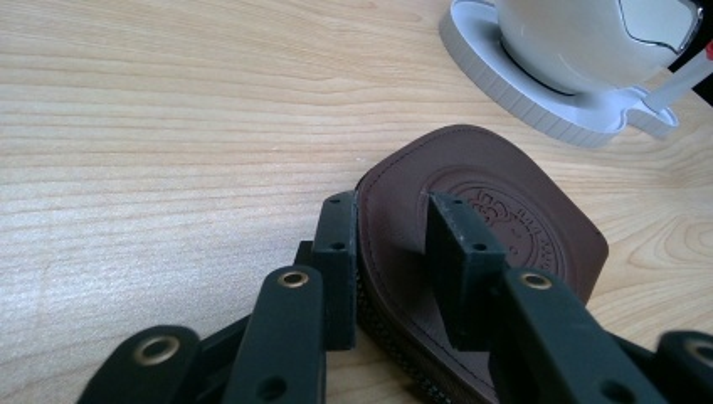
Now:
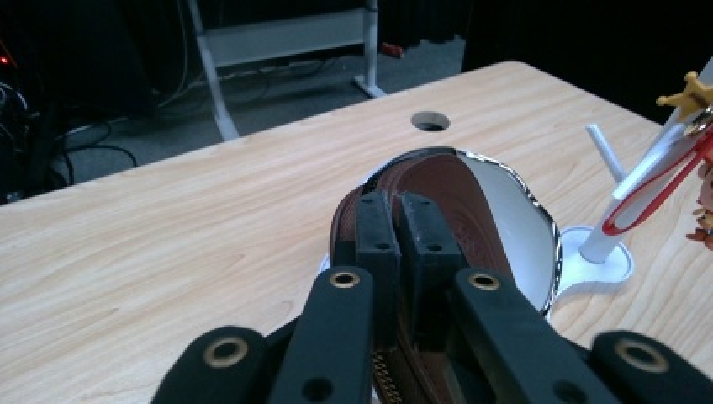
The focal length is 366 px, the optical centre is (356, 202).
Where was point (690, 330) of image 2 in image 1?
[701, 176]
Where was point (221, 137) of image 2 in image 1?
out of view
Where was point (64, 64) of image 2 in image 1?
out of view
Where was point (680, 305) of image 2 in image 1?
[696, 163]
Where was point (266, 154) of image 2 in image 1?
out of view
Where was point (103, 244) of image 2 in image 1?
out of view
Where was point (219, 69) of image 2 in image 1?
out of view
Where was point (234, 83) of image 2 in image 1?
out of view
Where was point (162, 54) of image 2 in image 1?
out of view
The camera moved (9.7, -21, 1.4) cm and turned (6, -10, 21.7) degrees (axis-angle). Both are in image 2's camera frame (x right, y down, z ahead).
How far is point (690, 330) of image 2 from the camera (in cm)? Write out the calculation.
Match in image 1: (701, 176)
Lens distortion: small
With the camera's turn undone = (701, 176) rotated by (-6, 10, -21.7) degrees = (798, 50)
Disparity in y = 50 − 330 = -280 px
Pixels from centre = 50 − 202 = -152 px
Depth = (focal length × move down − pixels from centre × move ahead) ÷ disparity = (366 × (-21) − (-152) × 1.4) ÷ (-280) = (-7686 − (-212.8)) ÷ (-280) = -7473.2 ÷ (-280) = 26.7 cm
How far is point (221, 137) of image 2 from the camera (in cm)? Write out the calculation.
Match in image 1: out of view, so can't triangulate
Depth by eye ≈ 162.6 cm
